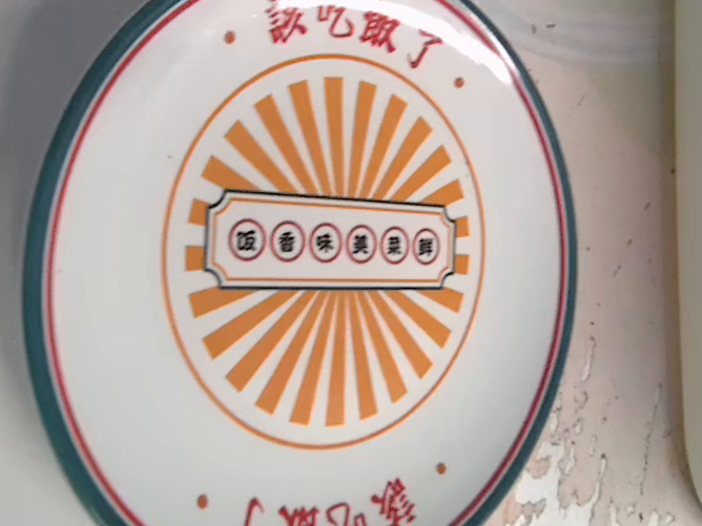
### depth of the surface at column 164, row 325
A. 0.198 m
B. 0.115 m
A. 0.198 m

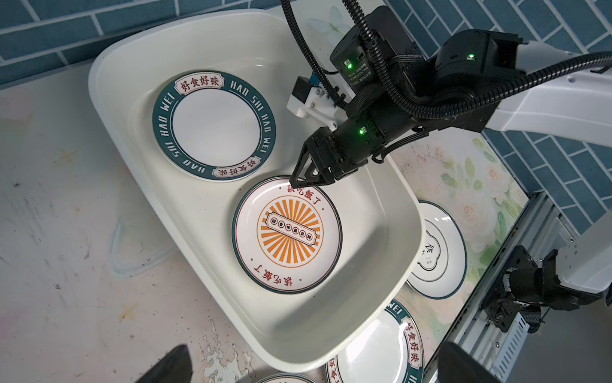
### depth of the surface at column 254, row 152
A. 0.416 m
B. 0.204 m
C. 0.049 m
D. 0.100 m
A. 0.416 m

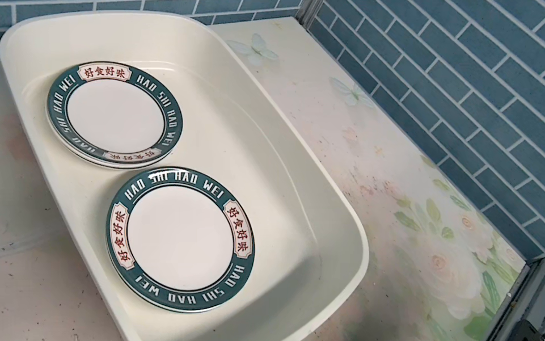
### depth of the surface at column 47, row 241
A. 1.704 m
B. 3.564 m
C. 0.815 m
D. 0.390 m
D. 0.390 m

